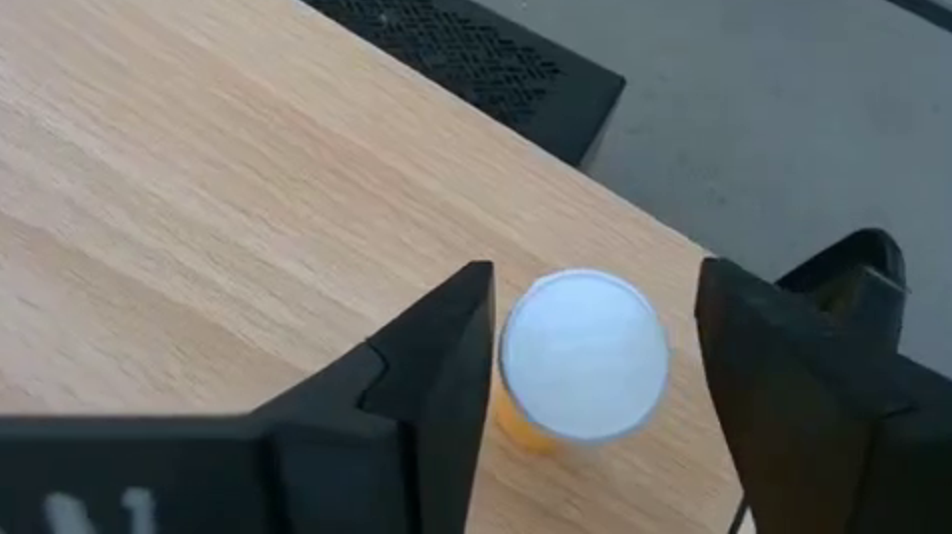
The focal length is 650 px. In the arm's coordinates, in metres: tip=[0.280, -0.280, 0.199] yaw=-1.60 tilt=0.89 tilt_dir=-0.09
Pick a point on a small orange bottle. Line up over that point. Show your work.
Small orange bottle: at (583, 357)
Going straight down, the gripper lands at: (599, 288)
Offset right in the picture ~ -0.004 m
Offset up in the picture ~ -0.013 m
Picture right, in the arm's axes = (cos(yaw), sin(yaw)) = (cos(-1.60), sin(-1.60)) = (-0.029, -1.000)
Picture up, in the arm's axes = (-sin(yaw), cos(yaw)) = (1.000, -0.029)
Move = offset right * picture right + offset up * picture up = -0.004 * (-0.029, -1.000) + (-0.013) * (1.000, -0.029) = (-0.013, 0.004) m
Goal = tip + move = (0.280, -0.280) + (-0.013, 0.004) = (0.267, -0.276) m
Distance to move = sqrt((-0.013)**2 + 0.004**2) = 0.014 m
Lined up already (within 0.02 m)? 0.014 < 0.02, so yes
